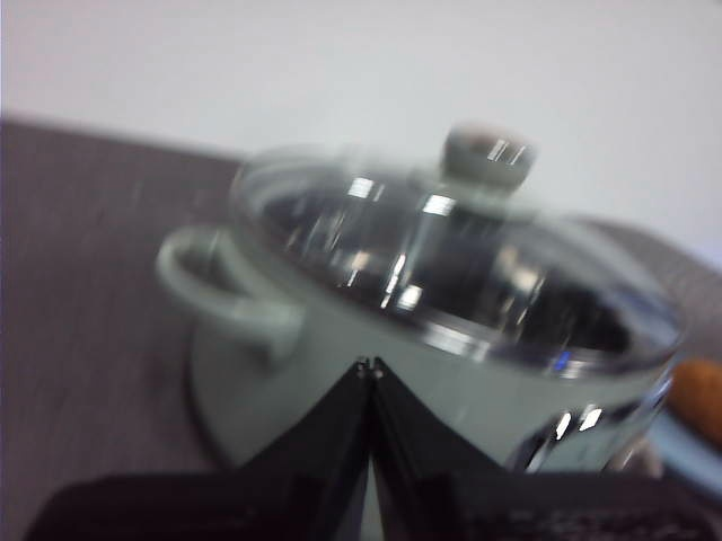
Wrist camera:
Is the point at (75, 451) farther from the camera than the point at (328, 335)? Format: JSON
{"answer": true}
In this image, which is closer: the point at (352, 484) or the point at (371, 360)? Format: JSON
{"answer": "point at (352, 484)"}
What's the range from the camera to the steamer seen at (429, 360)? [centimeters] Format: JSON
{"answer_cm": 18.7}
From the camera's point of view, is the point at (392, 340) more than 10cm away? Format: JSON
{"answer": true}
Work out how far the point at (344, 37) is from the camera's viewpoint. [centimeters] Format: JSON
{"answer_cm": 69.1}
